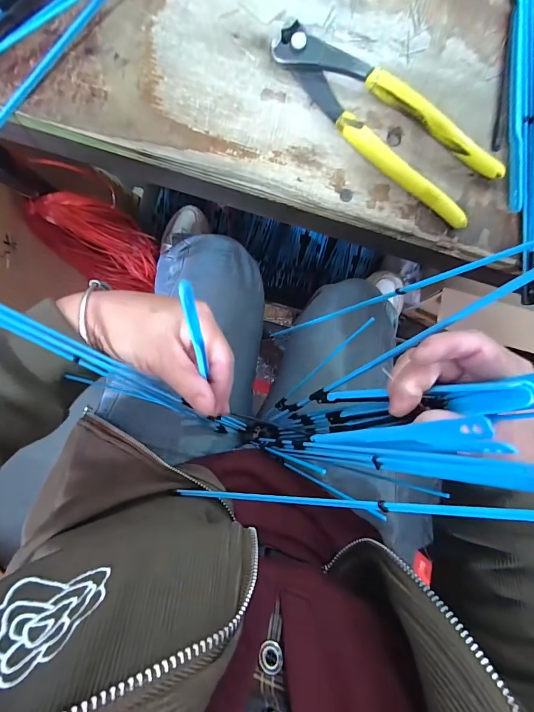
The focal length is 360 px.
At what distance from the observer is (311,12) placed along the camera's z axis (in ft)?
0.773

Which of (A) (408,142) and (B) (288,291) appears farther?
(B) (288,291)

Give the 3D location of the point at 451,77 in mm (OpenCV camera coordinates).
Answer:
(124, -187, 243)

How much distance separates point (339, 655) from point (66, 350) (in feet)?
0.719

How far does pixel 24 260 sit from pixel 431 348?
1.620ft

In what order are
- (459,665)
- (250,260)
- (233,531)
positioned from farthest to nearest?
(250,260) > (233,531) > (459,665)

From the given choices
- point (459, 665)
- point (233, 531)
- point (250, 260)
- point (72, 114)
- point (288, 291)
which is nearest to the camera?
point (459, 665)

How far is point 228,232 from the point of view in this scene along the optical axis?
91.8 centimetres

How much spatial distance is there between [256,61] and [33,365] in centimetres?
24.5

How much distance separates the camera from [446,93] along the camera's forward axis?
0.242 m

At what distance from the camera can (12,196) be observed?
44.2 cm

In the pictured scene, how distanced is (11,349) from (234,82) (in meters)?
0.223

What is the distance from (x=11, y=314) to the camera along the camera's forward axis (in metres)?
0.194

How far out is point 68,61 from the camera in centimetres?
22.7

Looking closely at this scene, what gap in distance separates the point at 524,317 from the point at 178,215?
0.730 m

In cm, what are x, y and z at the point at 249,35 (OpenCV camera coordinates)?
(-1.1, -20.8, 23.5)

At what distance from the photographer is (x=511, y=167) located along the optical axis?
0.798ft

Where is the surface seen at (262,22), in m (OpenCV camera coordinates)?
(-0.003, -0.216, 0.235)

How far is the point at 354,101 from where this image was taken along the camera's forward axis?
0.784 feet

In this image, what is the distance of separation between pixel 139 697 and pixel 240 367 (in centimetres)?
29.8

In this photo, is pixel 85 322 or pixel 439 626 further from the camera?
pixel 85 322

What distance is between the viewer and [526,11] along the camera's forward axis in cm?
23.2

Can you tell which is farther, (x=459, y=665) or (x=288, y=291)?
(x=288, y=291)
